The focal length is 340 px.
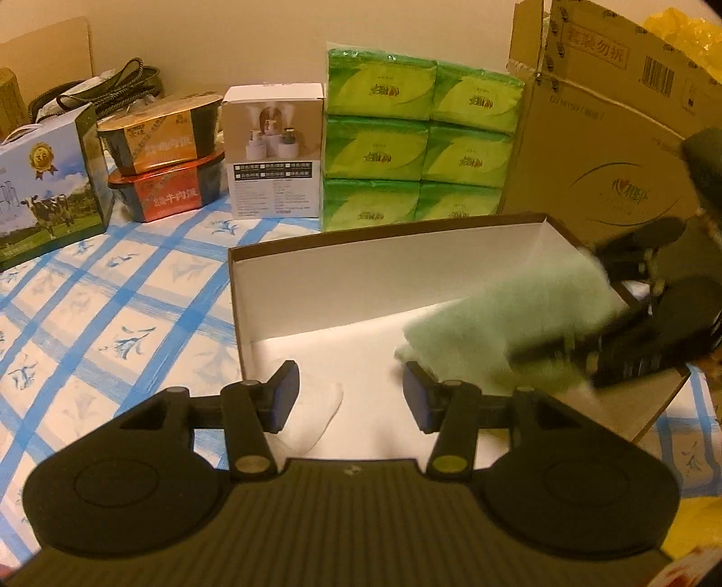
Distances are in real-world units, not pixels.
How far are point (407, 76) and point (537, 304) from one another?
0.311m

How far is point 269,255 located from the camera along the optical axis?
0.837 ft

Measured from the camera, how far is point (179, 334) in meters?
0.318

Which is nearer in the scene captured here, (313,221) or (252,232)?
(252,232)

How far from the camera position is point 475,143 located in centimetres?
40.3

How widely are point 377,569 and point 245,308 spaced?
268mm

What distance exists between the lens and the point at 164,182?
1.427ft

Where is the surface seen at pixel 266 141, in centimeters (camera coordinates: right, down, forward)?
(-11.3, -18.9, 40.3)

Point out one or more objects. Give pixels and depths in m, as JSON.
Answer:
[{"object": "white box", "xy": [361, 289], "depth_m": 0.315}, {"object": "white cloth", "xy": [316, 421], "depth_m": 0.266}]

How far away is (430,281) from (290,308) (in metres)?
0.143

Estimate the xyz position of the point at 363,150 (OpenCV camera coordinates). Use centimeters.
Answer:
(1.3, -17.0, 39.7)

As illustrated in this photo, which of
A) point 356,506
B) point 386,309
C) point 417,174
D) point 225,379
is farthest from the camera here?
point 417,174

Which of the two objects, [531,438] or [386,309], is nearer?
[531,438]

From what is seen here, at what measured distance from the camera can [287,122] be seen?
0.389m

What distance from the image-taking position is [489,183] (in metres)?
0.442

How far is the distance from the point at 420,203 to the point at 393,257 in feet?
0.613

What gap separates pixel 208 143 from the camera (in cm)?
44.1

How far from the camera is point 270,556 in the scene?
3.6cm
